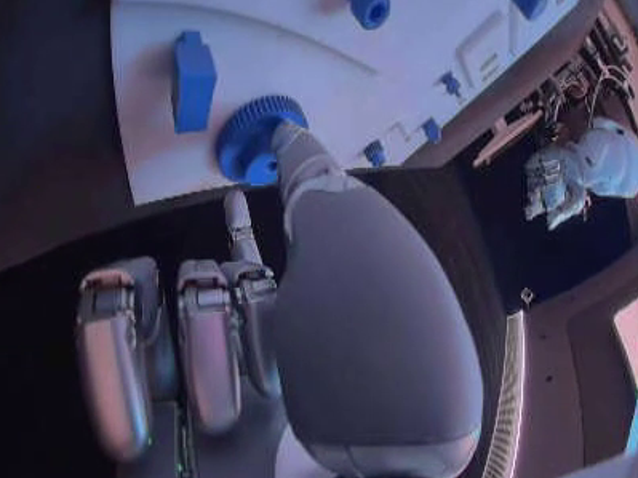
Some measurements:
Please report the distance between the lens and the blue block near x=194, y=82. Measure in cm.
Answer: 5.7cm
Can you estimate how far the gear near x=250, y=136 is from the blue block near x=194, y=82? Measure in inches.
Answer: 2.3in
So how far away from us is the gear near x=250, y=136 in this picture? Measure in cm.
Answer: 11.5cm
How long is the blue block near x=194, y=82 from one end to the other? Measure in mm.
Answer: 33mm
